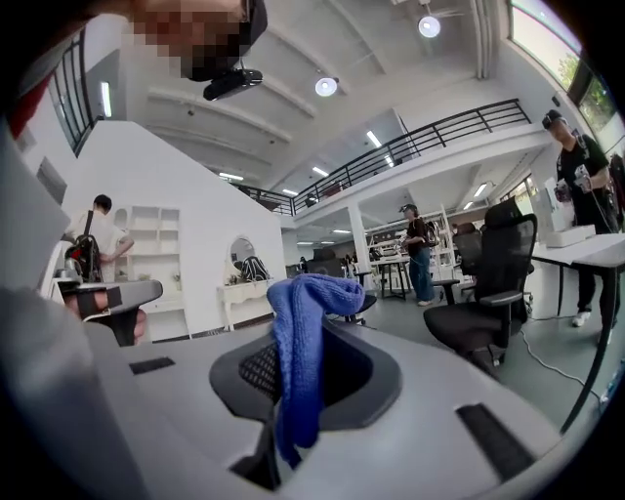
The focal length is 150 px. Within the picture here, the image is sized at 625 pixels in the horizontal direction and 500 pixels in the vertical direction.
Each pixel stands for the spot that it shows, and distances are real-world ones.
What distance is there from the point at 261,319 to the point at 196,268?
143.3 centimetres

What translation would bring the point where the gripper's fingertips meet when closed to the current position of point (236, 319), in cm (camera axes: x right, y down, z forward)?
(-127.5, 114.9, 207.9)

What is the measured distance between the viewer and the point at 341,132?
14.051ft

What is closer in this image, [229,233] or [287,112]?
[229,233]

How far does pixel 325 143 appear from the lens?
4734 mm

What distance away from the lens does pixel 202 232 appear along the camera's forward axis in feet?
6.662

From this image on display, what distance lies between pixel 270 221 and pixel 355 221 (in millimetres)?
2177

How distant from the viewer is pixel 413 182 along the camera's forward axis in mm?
2881

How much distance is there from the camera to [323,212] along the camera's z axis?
4695mm

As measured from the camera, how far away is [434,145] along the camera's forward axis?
2548 mm

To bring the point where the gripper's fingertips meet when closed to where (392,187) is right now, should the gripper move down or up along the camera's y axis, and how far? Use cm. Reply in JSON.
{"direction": "up", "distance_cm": 151.9}

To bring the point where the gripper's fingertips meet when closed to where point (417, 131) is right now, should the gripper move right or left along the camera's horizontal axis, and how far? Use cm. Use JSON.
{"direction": "right", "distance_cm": 263.0}

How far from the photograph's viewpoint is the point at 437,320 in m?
0.696

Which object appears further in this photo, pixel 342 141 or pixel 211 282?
pixel 342 141

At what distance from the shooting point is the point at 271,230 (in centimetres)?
307.9

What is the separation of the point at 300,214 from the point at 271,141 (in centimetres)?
322.4

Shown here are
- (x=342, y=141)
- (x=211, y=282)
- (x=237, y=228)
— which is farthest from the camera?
(x=342, y=141)

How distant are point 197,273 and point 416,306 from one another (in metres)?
3.454

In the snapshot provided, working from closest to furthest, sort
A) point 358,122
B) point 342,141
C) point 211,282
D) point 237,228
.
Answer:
point 211,282 → point 237,228 → point 358,122 → point 342,141

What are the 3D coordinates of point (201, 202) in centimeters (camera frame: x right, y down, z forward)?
(-186.3, -76.5, 207.5)

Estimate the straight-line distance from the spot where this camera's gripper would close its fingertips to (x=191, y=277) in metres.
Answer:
2.470

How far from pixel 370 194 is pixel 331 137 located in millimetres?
2872

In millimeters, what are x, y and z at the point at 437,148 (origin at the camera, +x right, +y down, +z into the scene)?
(3102, -2496, 2637)

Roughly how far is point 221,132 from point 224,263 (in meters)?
5.696

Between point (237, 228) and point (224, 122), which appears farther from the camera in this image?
point (224, 122)

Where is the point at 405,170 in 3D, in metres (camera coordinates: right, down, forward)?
(2.148, -1.812, 2.879)

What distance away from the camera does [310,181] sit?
7.779m
